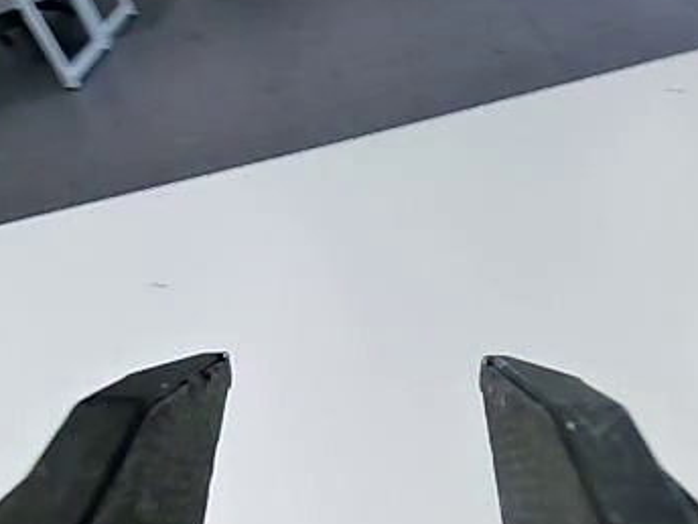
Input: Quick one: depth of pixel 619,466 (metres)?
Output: 0.060 m
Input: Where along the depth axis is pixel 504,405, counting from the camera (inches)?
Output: 3.3 in
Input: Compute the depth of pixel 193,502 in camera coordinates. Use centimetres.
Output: 8.1 cm
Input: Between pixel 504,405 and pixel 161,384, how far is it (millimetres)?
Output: 47 mm
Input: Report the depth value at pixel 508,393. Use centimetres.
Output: 8.3 cm
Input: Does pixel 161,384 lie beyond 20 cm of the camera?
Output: No
